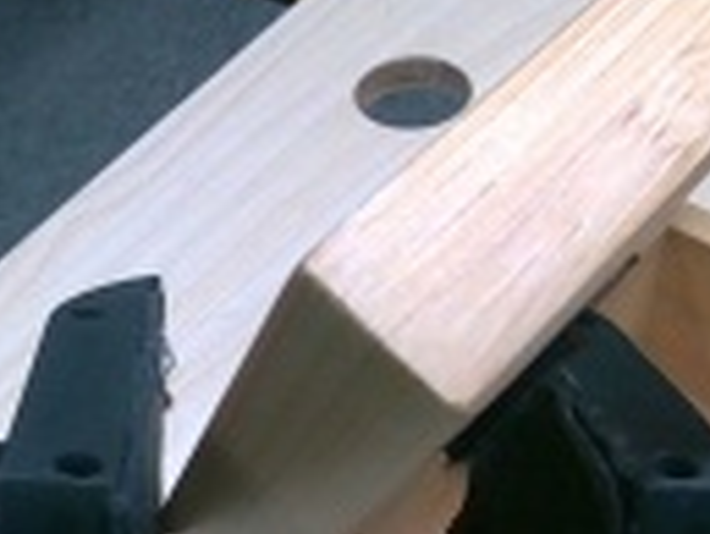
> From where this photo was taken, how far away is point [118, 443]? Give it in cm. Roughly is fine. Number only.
8
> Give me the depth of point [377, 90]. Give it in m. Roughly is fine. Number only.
0.54
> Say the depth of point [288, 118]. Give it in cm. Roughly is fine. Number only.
52
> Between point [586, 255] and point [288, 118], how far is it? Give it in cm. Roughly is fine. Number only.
46
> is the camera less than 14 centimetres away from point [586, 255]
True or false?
true
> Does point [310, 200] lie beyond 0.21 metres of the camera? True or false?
true
